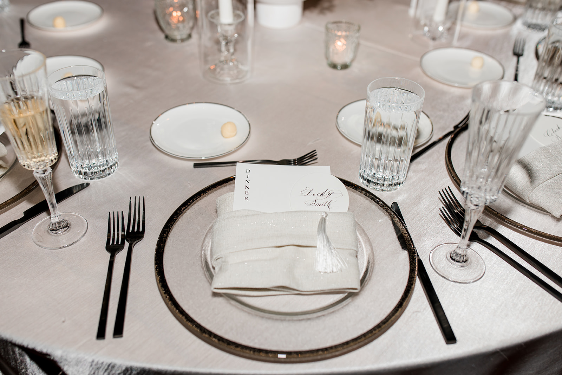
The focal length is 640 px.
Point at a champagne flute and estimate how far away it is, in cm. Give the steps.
Location: (487, 165)
Opposite edges: (451, 280), (514, 82)
Apparent size = √((514 − 451)² + (280 − 82)²) = 208 px
Actual size ≈ 24.3 cm
Depth = focal length × actual size ÷ apparent size = 640 × 24.3 ÷ 208 = 74.8 cm
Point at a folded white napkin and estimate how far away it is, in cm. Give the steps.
Location: (278, 251)
Opposite edges: (210, 247), (355, 257)
Apparent size = √((355 − 210)² + (257 − 247)²) = 145 px
Actual size ≈ 17.7 cm
Depth = focal length × actual size ÷ apparent size = 640 × 17.7 ÷ 145 = 78.1 cm
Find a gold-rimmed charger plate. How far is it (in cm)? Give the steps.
Location: (280, 328)
Opposite edges: (157, 283), (411, 292)
Apparent size = √((411 − 157)² + (292 − 283)²) = 254 px
Actual size ≈ 29.9 cm
Depth = focal length × actual size ÷ apparent size = 640 × 29.9 ÷ 254 = 75.3 cm
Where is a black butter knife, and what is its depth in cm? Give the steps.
Location: (429, 290)
Opposite edges: (393, 202), (451, 342)
Apparent size = √((451 − 393)² + (342 − 202)²) = 152 px
Actual size ≈ 18.4 cm
Depth = focal length × actual size ÷ apparent size = 640 × 18.4 ÷ 152 = 77.5 cm
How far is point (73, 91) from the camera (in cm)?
90.2
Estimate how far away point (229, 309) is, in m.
0.74
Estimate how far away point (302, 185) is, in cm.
89.3
